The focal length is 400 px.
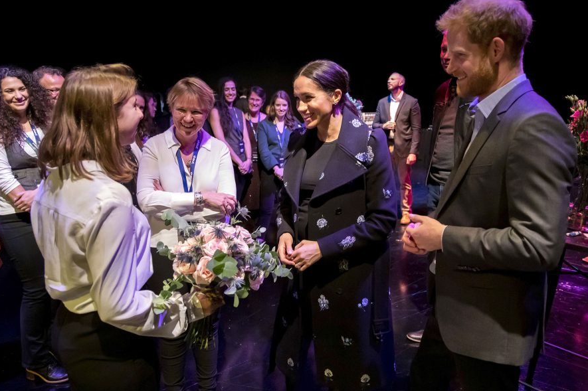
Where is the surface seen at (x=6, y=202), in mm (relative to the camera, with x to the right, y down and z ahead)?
(-1700, 42, 2404)

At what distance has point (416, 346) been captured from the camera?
2.84m

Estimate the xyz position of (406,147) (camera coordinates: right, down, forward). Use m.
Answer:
(1.58, -0.67, 5.50)

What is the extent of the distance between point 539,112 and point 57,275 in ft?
4.77

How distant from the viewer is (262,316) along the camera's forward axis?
3.30 m

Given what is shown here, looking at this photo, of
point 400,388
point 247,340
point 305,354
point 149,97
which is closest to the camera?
point 305,354

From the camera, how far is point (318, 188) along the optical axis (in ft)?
5.85

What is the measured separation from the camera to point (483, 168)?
1.18 m

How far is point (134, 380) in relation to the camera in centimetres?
128

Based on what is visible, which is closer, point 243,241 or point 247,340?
point 243,241

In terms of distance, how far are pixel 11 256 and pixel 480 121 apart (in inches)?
105

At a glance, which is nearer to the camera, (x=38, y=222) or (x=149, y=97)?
(x=38, y=222)

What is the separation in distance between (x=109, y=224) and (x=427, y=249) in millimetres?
966

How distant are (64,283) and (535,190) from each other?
4.47 ft

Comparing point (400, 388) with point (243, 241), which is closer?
point (243, 241)

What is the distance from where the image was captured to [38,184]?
2.51 m

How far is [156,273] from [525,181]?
1.57 meters

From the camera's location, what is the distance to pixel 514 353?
47.8 inches

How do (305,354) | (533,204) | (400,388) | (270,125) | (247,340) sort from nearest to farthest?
(533,204), (305,354), (400,388), (247,340), (270,125)

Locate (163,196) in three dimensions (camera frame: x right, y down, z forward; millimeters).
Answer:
(-638, 6, 1968)

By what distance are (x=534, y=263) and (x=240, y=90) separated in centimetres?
515

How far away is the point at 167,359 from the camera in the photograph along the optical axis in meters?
1.90

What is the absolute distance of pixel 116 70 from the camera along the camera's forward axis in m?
1.25
